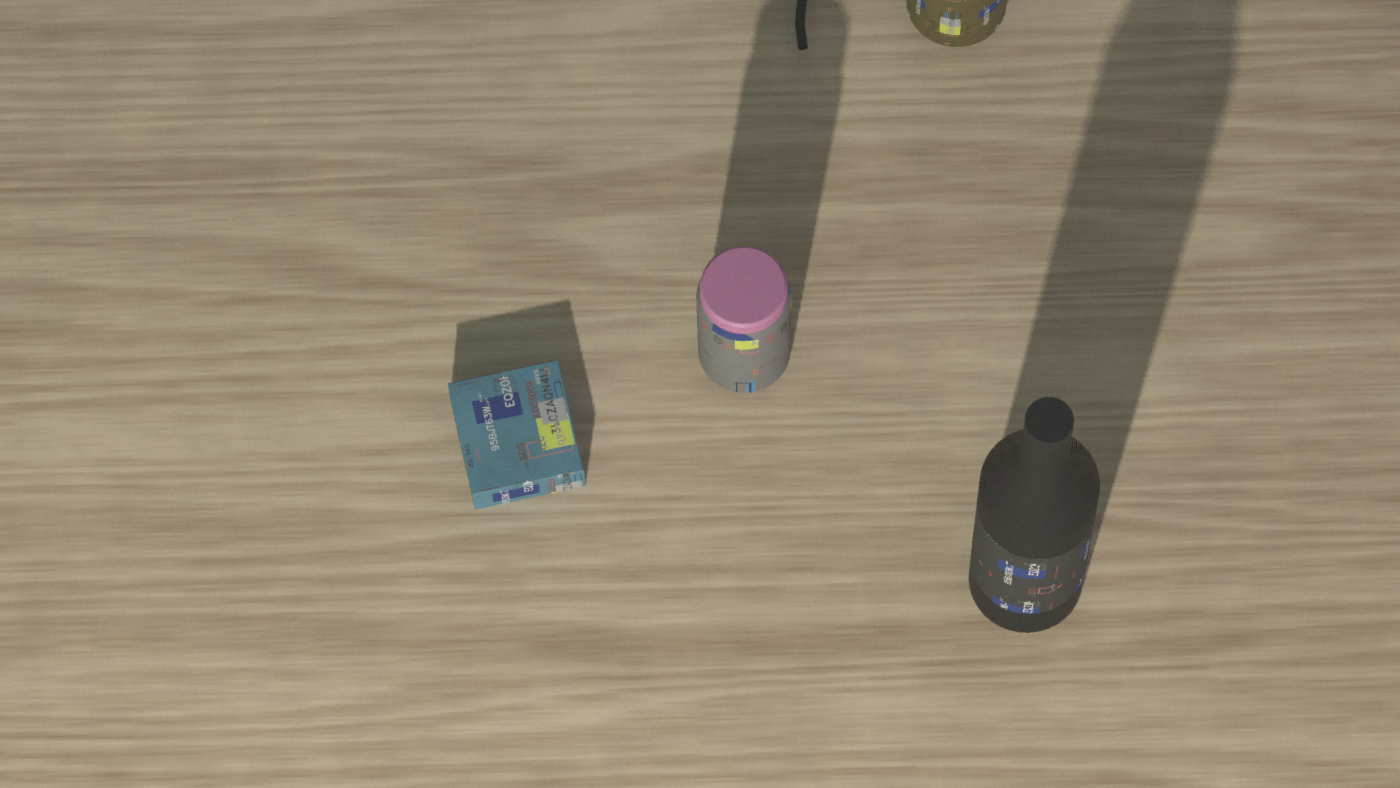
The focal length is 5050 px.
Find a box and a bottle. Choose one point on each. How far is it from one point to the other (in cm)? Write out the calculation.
Box: pixel (516, 434), depth ≈ 336.5 cm
Bottle: pixel (1034, 522), depth ≈ 315.8 cm
Difference across the image ≈ 33.6 cm
Depth difference = 336.5 - 315.8 = 20.7 cm
Distance = sqrt(difference across the image^2 + depth difference^2) = sqrt(33.6^2 + 20.7^2) = 39.5 cm
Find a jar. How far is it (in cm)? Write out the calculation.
Pixel: (744, 319)
Opposite edges: (697, 319), (790, 319)
Span in pixels = 790 - 697 = 93 px
Physical span ≈ 6.1 cm
Distance = focal length * physical span / span in pixels = 5050 * 6.1 / 93 = 331.2 cm
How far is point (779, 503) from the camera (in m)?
3.378
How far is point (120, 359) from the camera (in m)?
3.421
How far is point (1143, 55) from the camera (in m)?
3.491
